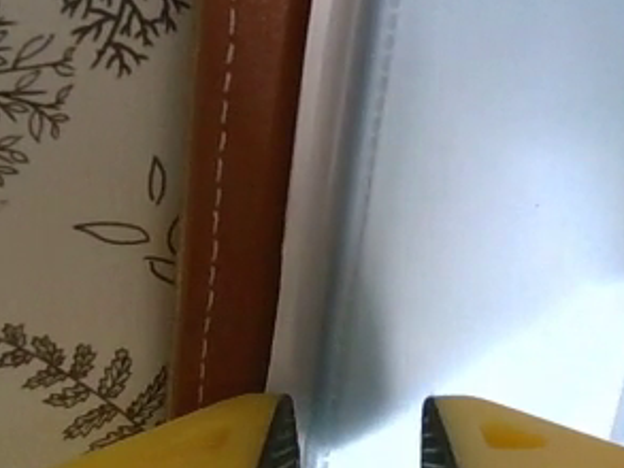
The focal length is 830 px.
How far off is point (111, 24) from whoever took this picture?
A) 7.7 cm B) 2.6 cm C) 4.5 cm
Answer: A
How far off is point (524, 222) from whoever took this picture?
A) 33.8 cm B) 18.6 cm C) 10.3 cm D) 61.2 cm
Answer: C
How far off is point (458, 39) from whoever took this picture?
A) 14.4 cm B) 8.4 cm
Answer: B
